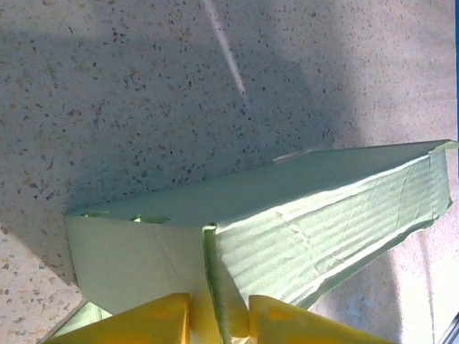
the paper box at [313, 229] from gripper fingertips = 4.0 centimetres
